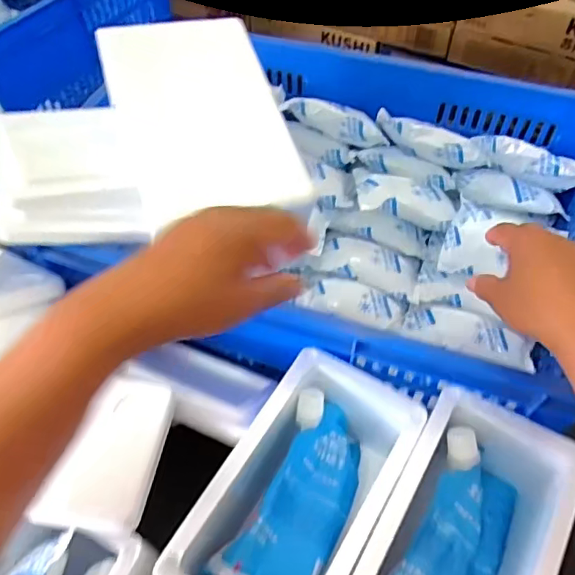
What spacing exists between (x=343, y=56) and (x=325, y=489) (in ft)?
1.781

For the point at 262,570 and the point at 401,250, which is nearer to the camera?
the point at 262,570

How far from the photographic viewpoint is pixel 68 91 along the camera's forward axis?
0.873 meters

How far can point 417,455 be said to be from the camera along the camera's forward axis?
1.404 feet

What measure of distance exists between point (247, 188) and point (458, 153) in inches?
11.61

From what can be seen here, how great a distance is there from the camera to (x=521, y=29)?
2.551ft

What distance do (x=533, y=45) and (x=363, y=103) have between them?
0.951 feet

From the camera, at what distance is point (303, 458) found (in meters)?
0.476

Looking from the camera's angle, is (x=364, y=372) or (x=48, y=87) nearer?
(x=364, y=372)

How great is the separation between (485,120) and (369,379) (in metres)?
0.398

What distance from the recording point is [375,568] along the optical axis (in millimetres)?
385

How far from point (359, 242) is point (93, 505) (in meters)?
0.425

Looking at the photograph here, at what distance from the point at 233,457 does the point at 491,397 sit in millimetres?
233

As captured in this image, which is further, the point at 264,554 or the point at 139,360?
the point at 139,360

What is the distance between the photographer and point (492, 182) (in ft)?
2.158

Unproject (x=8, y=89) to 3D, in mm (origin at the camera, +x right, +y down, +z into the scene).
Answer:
(-421, -299, 789)

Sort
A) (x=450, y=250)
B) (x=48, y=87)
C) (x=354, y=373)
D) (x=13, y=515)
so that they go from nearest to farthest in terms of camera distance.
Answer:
(x=13, y=515)
(x=354, y=373)
(x=450, y=250)
(x=48, y=87)

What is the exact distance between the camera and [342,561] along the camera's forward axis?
1.273 ft

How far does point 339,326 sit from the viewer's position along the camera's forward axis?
464mm

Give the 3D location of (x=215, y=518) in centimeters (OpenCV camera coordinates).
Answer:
(-5.7, 18.5, 41.7)

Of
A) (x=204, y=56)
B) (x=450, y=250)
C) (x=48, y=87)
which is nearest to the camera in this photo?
(x=204, y=56)

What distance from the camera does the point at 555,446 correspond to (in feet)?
1.415

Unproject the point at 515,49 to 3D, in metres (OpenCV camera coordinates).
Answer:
(0.349, -0.364, 0.800)
